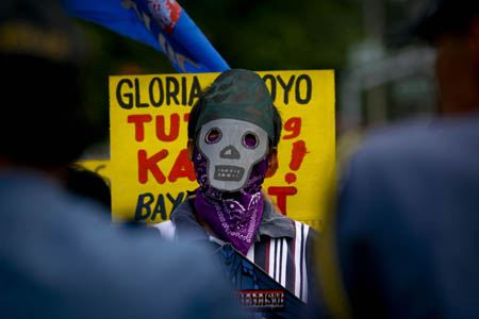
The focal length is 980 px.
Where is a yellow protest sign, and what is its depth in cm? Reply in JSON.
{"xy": [165, 143], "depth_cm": 257.5}
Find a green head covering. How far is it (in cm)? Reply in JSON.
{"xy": [238, 100], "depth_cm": 224.3}
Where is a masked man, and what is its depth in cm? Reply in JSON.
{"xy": [238, 182], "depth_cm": 221.2}
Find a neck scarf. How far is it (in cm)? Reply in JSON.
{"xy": [231, 205], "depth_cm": 220.8}
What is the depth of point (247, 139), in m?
2.239
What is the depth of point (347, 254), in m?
1.431
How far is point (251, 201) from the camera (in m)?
2.228
